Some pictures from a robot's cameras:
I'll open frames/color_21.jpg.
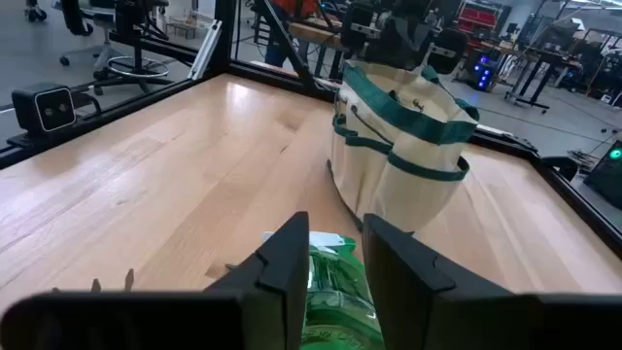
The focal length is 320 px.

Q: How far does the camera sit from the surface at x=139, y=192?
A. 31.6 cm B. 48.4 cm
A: A
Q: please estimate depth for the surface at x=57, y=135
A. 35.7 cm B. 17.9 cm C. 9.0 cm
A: A
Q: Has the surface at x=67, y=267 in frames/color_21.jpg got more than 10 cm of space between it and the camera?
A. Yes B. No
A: A
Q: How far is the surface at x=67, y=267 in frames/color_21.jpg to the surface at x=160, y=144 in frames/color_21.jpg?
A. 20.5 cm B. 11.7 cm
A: A
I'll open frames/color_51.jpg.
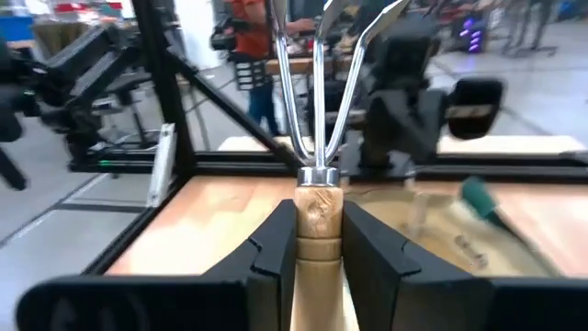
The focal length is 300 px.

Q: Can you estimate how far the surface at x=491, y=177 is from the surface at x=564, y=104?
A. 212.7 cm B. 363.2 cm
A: B
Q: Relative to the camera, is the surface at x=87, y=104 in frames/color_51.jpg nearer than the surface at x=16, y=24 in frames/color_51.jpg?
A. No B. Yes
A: B
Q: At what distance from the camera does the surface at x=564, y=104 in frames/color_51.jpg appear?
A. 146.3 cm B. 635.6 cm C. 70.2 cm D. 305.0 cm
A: D
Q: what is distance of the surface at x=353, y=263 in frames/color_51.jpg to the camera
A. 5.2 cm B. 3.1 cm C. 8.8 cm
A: C
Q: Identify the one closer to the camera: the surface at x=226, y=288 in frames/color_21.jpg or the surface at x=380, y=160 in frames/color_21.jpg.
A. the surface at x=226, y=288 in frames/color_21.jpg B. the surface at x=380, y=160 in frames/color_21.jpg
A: A
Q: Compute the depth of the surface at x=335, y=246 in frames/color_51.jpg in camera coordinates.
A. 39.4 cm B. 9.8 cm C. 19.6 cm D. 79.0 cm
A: B
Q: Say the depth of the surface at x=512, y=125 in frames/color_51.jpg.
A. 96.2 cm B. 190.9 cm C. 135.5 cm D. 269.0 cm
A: D
